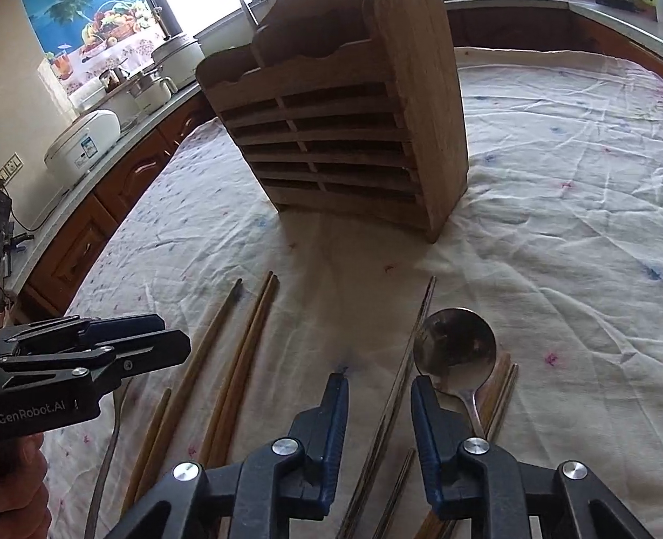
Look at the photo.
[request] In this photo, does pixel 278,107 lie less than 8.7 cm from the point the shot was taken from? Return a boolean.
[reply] False
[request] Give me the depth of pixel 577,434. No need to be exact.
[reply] 9 cm.
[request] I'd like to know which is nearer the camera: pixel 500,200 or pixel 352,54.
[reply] Pixel 352,54.
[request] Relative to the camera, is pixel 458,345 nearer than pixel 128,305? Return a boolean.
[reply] True
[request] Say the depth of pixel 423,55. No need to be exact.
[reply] 13 cm.
